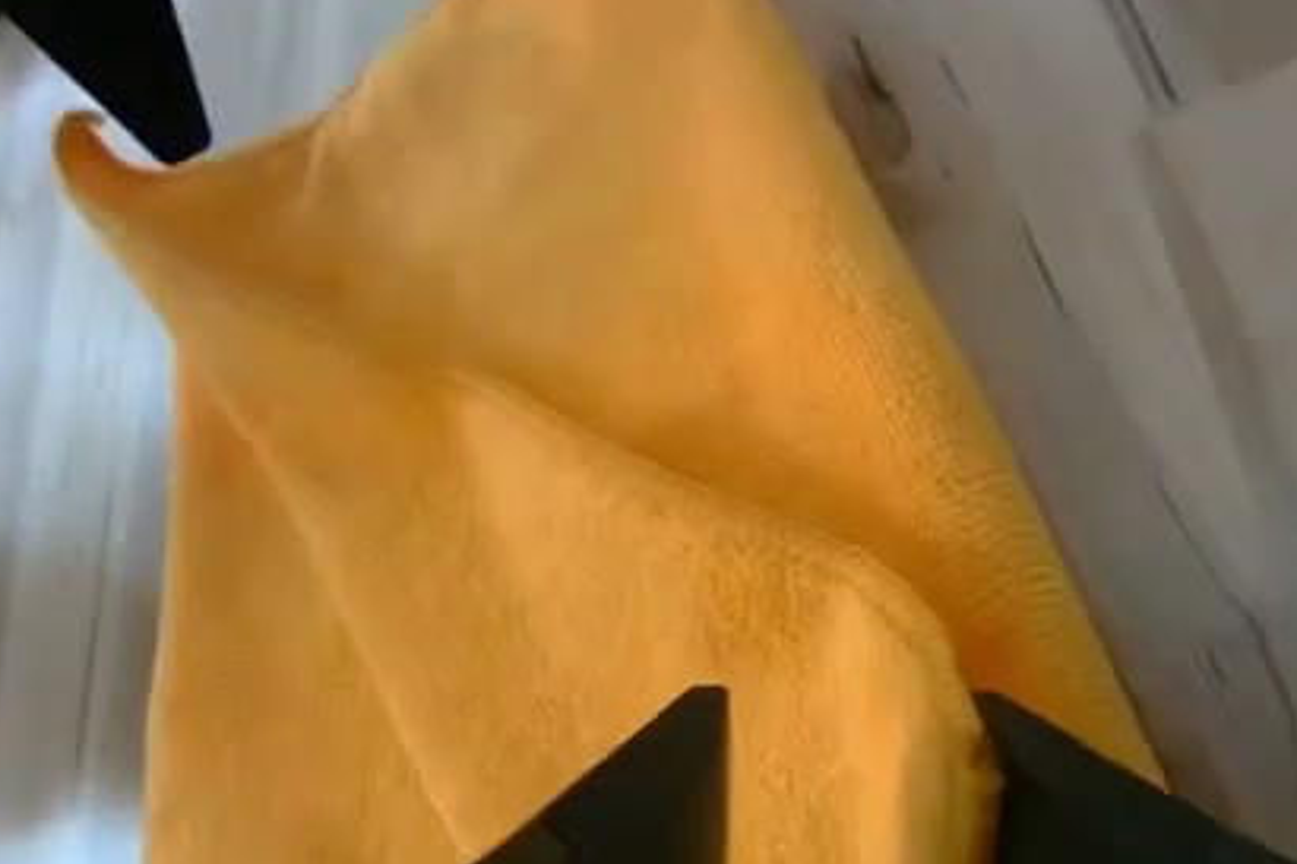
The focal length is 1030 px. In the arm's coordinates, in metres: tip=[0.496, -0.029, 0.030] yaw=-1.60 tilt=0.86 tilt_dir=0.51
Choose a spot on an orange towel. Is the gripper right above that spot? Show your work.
Orange towel: at (852, 669)
Spot straight below the gripper: (900, 756)
Gap right in the picture ≈ -0.008 m
Gap up in the picture ≈ 0.013 m
Picture right, in the arm's axes = (cos(yaw), sin(yaw)) = (cos(-1.60), sin(-1.60)) = (-0.029, -1.000)
Picture up, in the arm's axes = (-sin(yaw), cos(yaw)) = (1.000, -0.029)
Move = gap right * picture right + gap up * picture up = -0.008 * (-0.029, -1.000) + 0.013 * (1.000, -0.029) = (0.013, 0.008) m
Goal = tip + move = (0.496, -0.029) + (0.013, 0.008) = (0.509, -0.021) m
Length of the move = sqrt(0.013^2 + 0.008^2) = 0.015 m
Lined up (within 0.02 m)? 0.015 < 0.02, so yes
